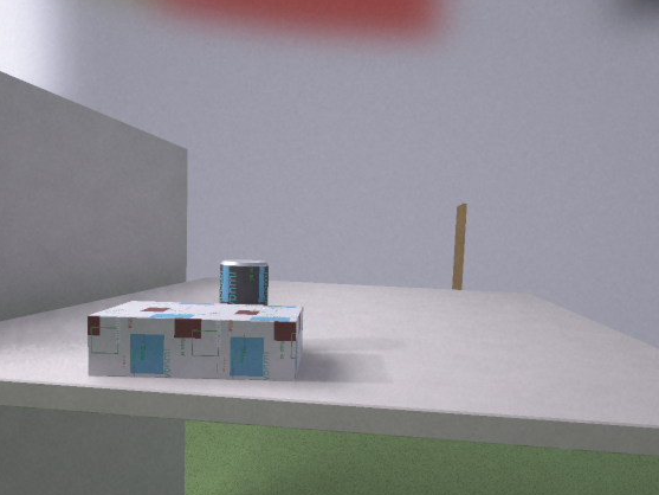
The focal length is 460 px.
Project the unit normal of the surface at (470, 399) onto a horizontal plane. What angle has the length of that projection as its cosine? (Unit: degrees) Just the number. 90
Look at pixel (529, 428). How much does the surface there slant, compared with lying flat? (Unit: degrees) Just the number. 90
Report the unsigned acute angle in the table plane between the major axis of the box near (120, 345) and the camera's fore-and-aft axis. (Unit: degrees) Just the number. 89
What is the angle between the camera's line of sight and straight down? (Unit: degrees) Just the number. 88
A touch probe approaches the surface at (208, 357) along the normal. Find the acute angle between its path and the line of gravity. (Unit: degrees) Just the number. 90
